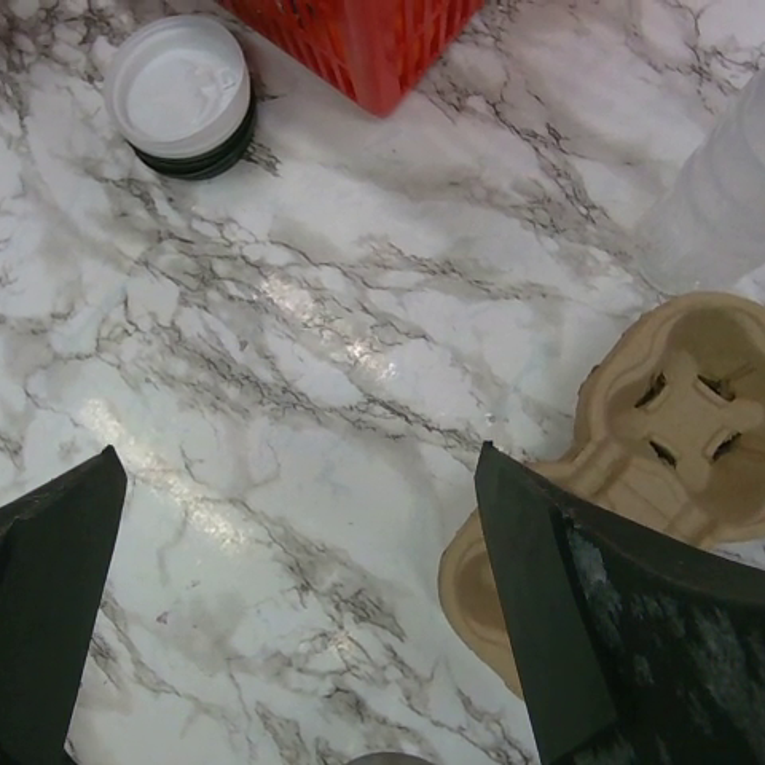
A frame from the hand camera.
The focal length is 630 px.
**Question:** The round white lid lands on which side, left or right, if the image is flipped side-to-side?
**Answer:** Right

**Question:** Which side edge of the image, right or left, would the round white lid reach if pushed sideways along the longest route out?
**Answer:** Right

